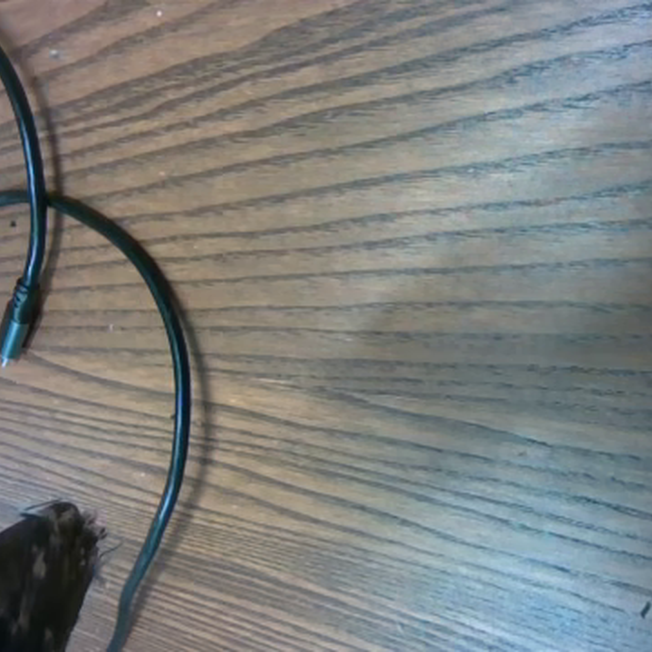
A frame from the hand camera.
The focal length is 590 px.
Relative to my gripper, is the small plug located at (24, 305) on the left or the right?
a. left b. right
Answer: a
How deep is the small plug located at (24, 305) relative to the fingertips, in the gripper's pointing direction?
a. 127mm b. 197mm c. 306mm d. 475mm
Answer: a
